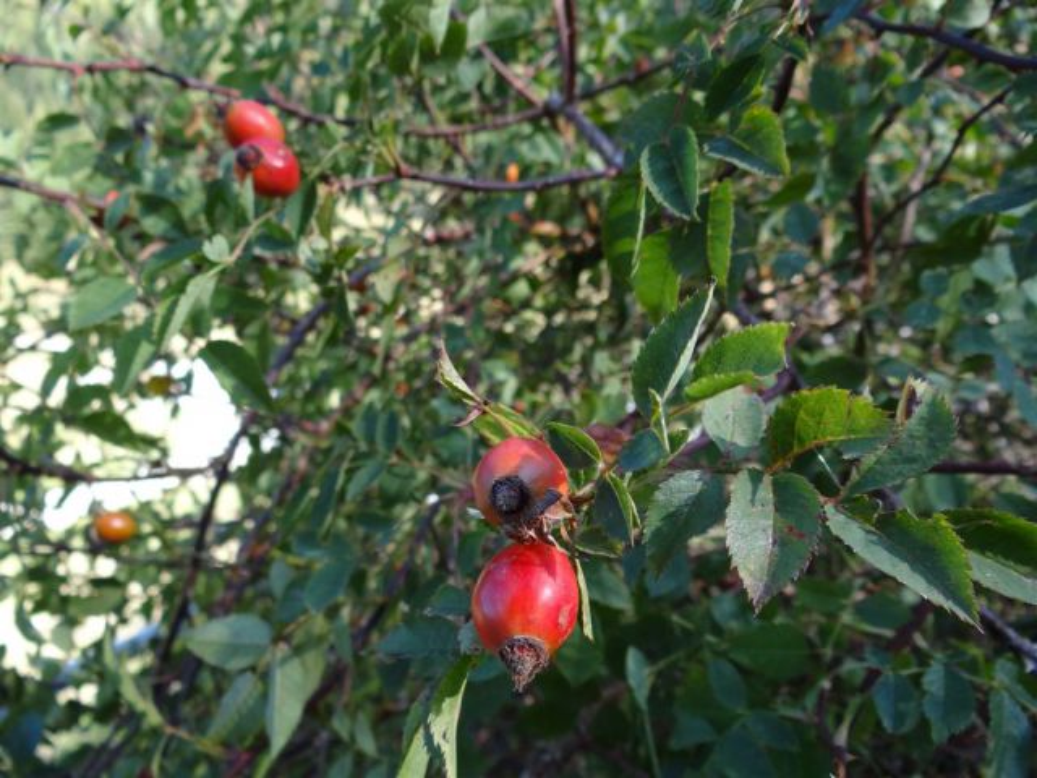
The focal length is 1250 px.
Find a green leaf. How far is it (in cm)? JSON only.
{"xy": [913, 555], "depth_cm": 18.4}
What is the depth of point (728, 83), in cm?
23.3
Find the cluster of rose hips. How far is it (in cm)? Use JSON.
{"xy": [530, 561], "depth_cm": 19.3}
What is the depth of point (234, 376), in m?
0.28
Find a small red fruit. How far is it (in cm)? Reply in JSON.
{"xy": [525, 607], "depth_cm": 19.1}
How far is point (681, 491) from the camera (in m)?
0.19
